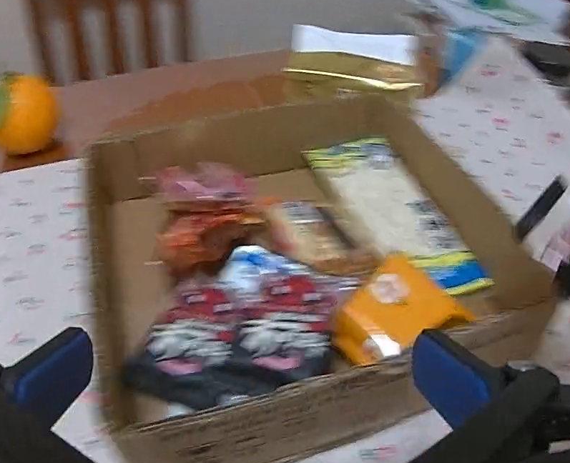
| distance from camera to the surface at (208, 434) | 22.0 cm |
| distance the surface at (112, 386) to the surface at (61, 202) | 23.7 cm |
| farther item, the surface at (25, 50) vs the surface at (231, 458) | The surface at (25, 50) |
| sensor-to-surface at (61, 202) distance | 43.1 cm |
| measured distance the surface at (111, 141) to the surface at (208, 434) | 24.6 cm |
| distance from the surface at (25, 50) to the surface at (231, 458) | 119.3 cm |
